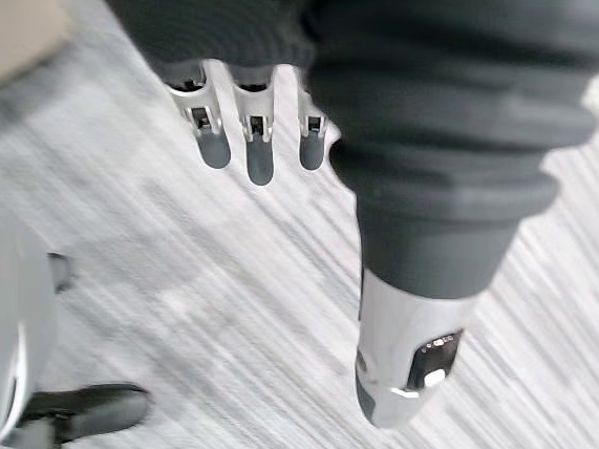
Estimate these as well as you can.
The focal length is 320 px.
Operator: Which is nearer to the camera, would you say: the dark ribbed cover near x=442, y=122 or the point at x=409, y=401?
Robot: dark ribbed cover near x=442, y=122
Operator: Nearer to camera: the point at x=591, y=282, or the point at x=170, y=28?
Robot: point at x=170, y=28
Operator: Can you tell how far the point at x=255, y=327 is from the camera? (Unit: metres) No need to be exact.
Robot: 0.57
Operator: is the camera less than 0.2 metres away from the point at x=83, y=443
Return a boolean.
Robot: False
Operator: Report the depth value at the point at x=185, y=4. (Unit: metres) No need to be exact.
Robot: 0.07
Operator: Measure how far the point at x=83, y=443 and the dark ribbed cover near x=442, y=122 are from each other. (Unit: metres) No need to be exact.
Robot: 0.64
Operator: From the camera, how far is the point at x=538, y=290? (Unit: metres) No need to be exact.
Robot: 0.87
